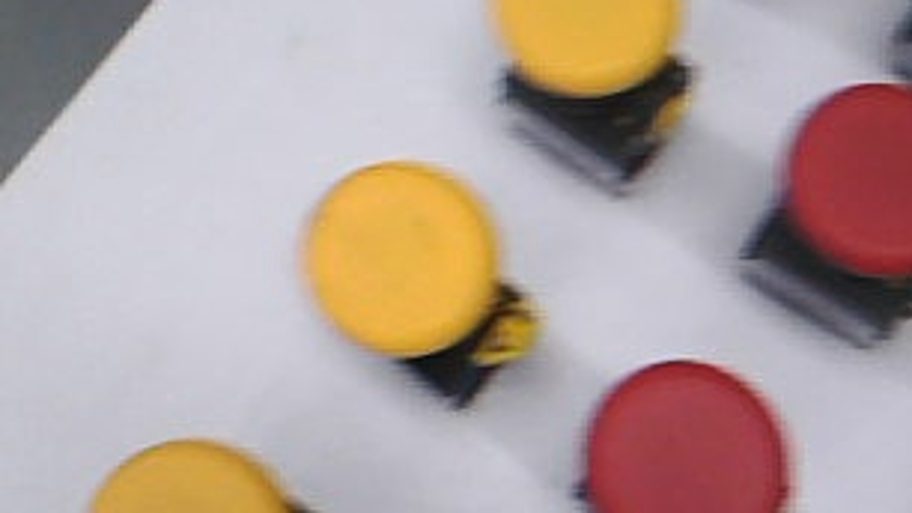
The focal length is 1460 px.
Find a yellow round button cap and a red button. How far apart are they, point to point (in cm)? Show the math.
Yellow round button cap: at (400, 240), depth: about 27.6 cm
Red button: at (686, 448), depth: about 26.5 cm
Offset across the image: about 6.6 cm
Depth offset = 27.6 - 26.5 = 1.1 cm
Total distance = sqrt(offset across the image^2 + depth offset^2) = sqrt(6.6^2 + 1.1^2) = 6.7 cm
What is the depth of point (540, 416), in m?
0.342
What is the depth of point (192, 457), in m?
0.267
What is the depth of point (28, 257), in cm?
35.3
